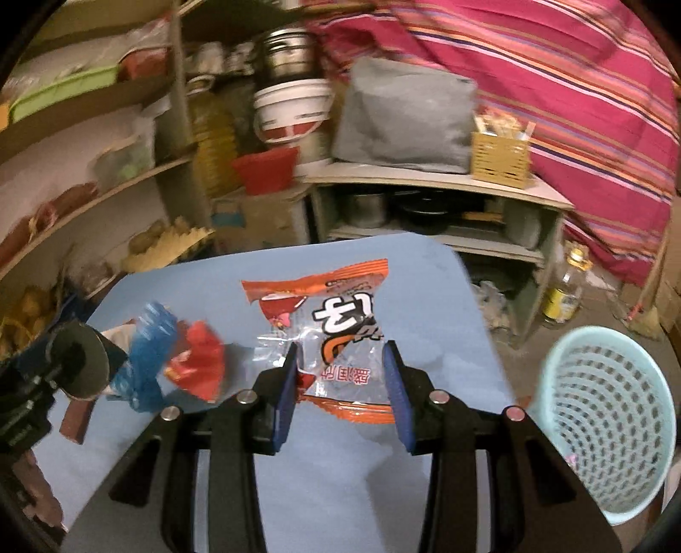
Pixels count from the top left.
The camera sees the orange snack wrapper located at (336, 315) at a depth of 11 centimetres.
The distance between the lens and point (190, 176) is 70 centimetres.
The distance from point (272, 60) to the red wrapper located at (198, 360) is 96 centimetres.
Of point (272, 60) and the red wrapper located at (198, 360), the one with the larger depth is point (272, 60).
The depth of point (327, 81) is 78 centimetres.
